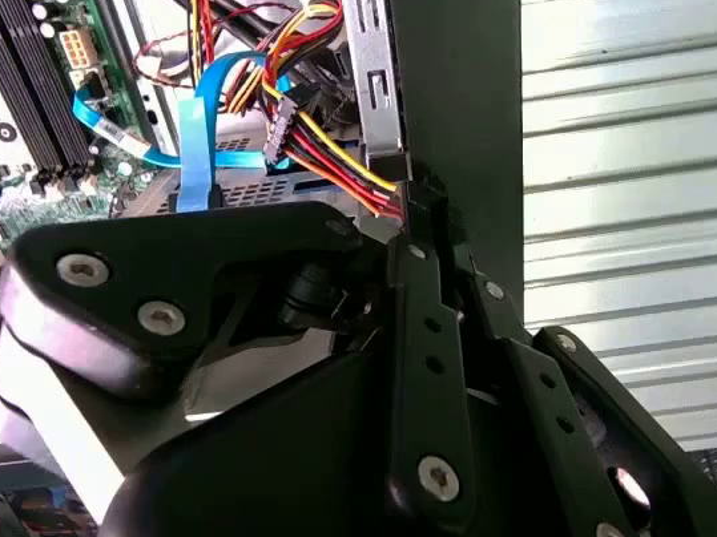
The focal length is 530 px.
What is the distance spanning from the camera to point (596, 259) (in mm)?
388

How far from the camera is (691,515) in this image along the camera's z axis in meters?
0.08

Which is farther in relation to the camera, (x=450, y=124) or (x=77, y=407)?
(x=450, y=124)

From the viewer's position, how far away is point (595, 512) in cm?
7.0

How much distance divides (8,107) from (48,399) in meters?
0.30

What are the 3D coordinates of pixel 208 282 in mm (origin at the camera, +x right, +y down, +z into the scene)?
(-24, 2, 85)

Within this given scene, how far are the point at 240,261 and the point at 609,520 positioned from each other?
0.07m

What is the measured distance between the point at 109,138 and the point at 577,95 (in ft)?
0.94

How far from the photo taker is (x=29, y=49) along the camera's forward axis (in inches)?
11.45

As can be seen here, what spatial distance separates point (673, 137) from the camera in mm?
336

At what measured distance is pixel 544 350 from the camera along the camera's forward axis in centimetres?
11.4

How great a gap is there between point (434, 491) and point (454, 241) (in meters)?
0.09

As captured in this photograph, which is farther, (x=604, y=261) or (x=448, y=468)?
(x=604, y=261)

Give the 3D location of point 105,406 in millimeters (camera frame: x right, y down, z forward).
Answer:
(-34, 19, 73)

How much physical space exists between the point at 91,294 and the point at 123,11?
0.28 m

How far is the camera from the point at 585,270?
0.39m

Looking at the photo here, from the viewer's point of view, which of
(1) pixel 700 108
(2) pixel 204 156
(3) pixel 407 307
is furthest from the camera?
(1) pixel 700 108

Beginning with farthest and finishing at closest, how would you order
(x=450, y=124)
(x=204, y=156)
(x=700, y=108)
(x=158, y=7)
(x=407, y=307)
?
(x=700, y=108) → (x=158, y=7) → (x=450, y=124) → (x=204, y=156) → (x=407, y=307)

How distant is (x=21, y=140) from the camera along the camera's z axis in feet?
1.06

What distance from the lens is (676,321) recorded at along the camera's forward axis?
41.6cm

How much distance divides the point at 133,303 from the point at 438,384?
0.05m

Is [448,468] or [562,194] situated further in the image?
[562,194]

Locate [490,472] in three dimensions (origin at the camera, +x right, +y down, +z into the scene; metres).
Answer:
(0.020, 0.031, 0.079)
